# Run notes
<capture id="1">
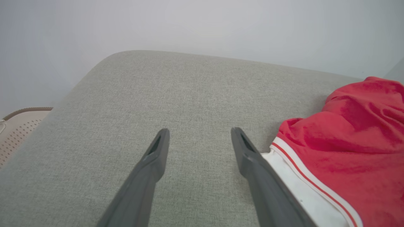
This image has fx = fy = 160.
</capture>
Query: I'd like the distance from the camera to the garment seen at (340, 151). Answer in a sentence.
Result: The distance between the lens and the garment seen at (340, 151) is 7 inches.
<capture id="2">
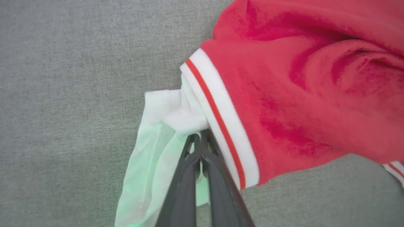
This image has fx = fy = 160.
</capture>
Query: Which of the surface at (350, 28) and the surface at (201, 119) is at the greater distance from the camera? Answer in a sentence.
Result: As for the surface at (350, 28) and the surface at (201, 119), the farther away is the surface at (350, 28).
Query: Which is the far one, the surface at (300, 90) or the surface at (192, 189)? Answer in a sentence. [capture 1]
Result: Between the surface at (300, 90) and the surface at (192, 189), the more distant from the lens is the surface at (300, 90).
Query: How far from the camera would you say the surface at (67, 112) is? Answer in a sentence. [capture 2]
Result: The depth at the surface at (67, 112) is 4 inches.
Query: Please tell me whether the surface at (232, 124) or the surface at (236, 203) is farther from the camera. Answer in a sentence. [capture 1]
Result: Between the surface at (232, 124) and the surface at (236, 203), the one lying at greater depth is the surface at (232, 124).
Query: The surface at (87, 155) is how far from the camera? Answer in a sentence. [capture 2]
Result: The depth at the surface at (87, 155) is 4 inches.
